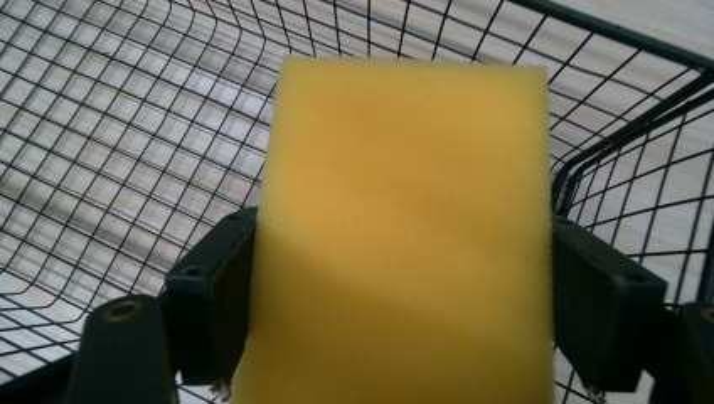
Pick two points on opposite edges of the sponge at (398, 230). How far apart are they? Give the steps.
True span: about 6.7 cm
Endpoints: (256, 230), (549, 230)
Span in the image = 549 - 256 = 293 px
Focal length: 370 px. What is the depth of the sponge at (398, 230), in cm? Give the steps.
Depth = focal length * true span / span in the image = 370 * 6.7 / 293 = 8.5 cm
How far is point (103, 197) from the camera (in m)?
0.165
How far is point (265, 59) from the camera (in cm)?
17.9
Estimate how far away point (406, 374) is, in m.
0.077
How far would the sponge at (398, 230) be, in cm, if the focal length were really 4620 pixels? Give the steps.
Depth = focal length * true span / span in the image = 4620 * 6.7 / 293 = 105.6 cm
